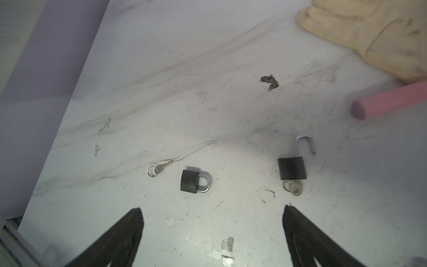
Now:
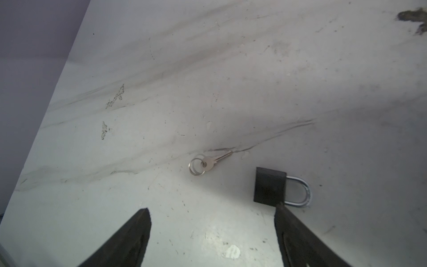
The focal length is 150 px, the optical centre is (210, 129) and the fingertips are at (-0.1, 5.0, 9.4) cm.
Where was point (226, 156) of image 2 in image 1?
[169, 164]
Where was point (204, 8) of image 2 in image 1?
[162, 66]
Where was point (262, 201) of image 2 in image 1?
[185, 190]
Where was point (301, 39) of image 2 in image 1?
[214, 90]
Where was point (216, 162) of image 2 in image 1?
[164, 168]
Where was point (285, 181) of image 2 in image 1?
[196, 177]
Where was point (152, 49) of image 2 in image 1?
[129, 92]
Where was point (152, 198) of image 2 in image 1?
[126, 194]
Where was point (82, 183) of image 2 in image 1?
[81, 187]
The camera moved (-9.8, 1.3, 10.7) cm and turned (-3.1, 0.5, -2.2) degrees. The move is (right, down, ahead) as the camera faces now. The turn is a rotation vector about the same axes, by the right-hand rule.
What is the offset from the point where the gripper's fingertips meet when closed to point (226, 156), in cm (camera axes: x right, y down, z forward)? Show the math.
Same point in image 1: (169, 164)
Lens distortion: small
Without the rotation = (169, 164) rotated by (3.1, -0.5, 2.2) degrees = (167, 154)
Parallax in x = 167 − 226 = -59 px
Pixels from centre = 167 − 210 = -43 px
Depth = (focal length × move right − pixels from centre × move ahead) ÷ parallax = (150 × (-9.8) − (-43) × 10.7) ÷ (-59) = (-1470 − (-460.1)) ÷ (-59) = -1009.9 ÷ (-59) = 17.1 cm
Right of the camera ≈ 1.7 cm
Down from the camera ≈ 2.9 cm
From the fingertips = (right, down, depth) − fingertips = (1.7, 2.9, 17.1) − (-0.1, 5.0, 9.4) = (1.8, -2.1, 7.7) cm
Is that point where the fingertips would close? no
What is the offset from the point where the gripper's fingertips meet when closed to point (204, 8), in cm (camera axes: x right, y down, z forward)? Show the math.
Same point in image 1: (162, 66)
Lens distortion: small
Without the rotation = (162, 66) rotated by (3.1, -0.5, 2.2) degrees = (162, 54)
Parallax in y = 54 − 8 = 46 px
Pixels from centre = 54 − 129 = -75 px
Depth = (focal length × move down − pixels from centre × move ahead) ÷ parallax = (150 × 1.3 − (-75) × 10.7) ÷ 46 = (195 − (-802.5)) ÷ 46 = 997.5 ÷ 46 = 21.7 cm
Right of the camera ≈ -0.8 cm
Down from the camera ≈ -16.3 cm
From the fingertips = (right, down, depth) − fingertips = (-0.8, -16.3, 21.7) − (-0.1, 5.0, 9.4) = (-0.7, -21.3, 12.3) cm
Is that point where the fingertips would close? no
